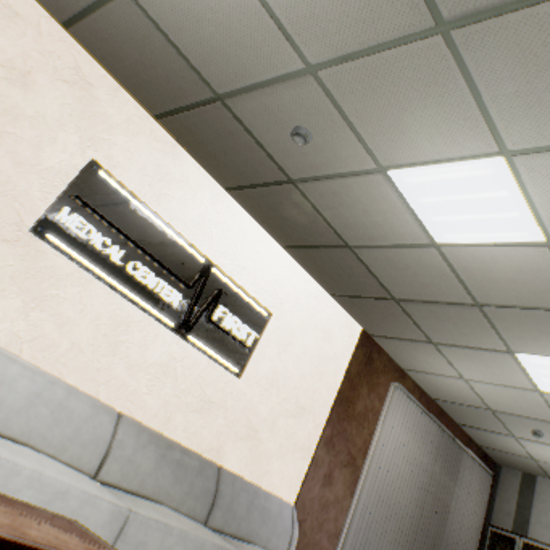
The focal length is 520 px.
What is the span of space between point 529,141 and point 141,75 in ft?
10.2

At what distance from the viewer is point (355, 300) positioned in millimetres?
6286

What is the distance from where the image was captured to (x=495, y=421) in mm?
7858

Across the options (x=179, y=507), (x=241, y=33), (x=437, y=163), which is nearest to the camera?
(x=241, y=33)

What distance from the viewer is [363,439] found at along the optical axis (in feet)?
23.2

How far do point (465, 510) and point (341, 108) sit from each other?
25.4 ft

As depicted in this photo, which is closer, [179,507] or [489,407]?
[179,507]

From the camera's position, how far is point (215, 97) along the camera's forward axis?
4085 millimetres

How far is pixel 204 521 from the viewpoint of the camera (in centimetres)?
503

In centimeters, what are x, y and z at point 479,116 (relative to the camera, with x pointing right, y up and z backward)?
(129, 99, -298)

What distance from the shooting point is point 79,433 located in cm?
427

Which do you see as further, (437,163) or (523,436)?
(523,436)

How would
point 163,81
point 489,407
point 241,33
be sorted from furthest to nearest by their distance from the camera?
point 489,407, point 163,81, point 241,33

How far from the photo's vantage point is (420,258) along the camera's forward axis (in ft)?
15.7

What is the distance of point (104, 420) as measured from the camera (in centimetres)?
446

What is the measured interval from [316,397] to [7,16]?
16.1 feet

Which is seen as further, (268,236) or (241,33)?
(268,236)

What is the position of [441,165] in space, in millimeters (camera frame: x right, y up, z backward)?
(1207, 799, -3529)

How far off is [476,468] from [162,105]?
26.2 ft

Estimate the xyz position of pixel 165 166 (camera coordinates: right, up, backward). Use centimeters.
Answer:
(-99, 104, -490)

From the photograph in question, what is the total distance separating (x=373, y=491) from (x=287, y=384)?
2157mm

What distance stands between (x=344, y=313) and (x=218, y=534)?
2.83 m

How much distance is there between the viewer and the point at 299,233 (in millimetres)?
5422
